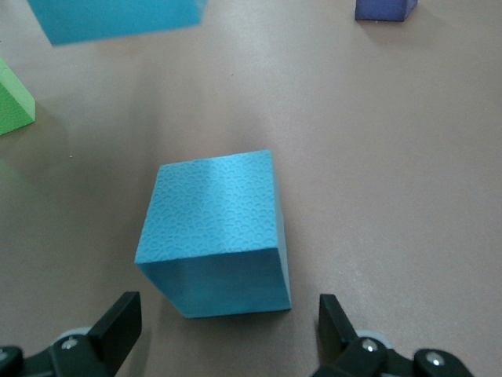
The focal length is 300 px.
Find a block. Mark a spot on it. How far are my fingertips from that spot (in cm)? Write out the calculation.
Where the fingertips would meet: pixel (232, 300), depth ~ 16.4 cm
Block: pixel (212, 249), depth ~ 12.5 cm
Ahead = object depth - fingertip depth = 12.5 - 16.4 = -3.9 cm
Right of the fingertips ~ -0.6 cm
Down from the fingertips ~ -3.5 cm
Distance = sqrt(ahead**2 + right**2 + down**2) = sqrt((-3.9)**2 + (-0.6)**2 + (-3.5)**2) = 5.3 cm
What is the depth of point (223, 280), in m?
0.140
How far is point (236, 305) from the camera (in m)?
0.160
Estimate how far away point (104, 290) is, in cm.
19.3
